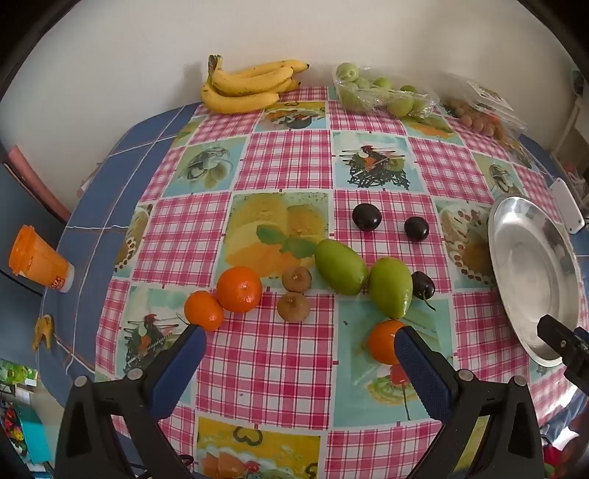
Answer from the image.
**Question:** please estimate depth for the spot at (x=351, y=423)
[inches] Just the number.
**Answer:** 5.8

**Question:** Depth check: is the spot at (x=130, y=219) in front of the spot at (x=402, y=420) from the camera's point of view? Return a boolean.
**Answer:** False

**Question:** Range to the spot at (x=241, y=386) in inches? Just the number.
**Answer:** 6.7

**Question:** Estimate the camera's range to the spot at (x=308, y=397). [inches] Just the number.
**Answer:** 6.4

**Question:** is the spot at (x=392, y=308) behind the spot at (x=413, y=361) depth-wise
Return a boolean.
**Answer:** True

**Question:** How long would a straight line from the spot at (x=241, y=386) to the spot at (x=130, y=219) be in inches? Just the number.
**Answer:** 11.2

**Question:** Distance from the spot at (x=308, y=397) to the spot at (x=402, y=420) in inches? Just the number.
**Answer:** 3.4

